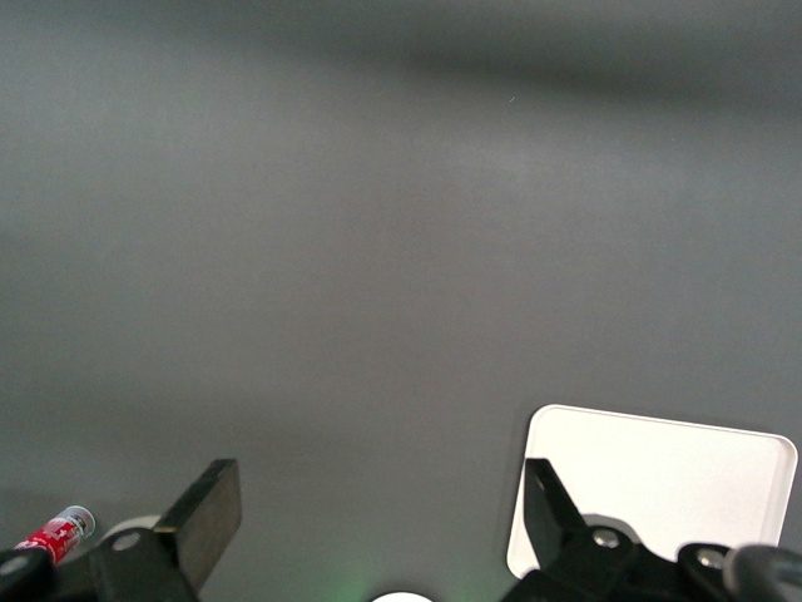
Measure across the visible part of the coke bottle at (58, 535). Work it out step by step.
Physical size: about 5.2 cm
Opposite edges: (48, 522), (70, 551)
Size in pixels = sqrt((70 - 48)^2 + (551 - 522)^2) = 36 px
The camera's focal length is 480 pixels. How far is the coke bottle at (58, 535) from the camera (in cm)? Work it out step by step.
Distance = focal length * physical size / size in pixels = 480 * 5.2 / 36 = 69.3 cm
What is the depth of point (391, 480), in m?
0.68
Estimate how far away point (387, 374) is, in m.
0.67
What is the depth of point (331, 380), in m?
0.67
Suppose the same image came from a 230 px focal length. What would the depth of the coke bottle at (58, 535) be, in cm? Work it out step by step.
Distance = focal length * physical size / size in pixels = 230 * 5.2 / 36 = 33.2 cm
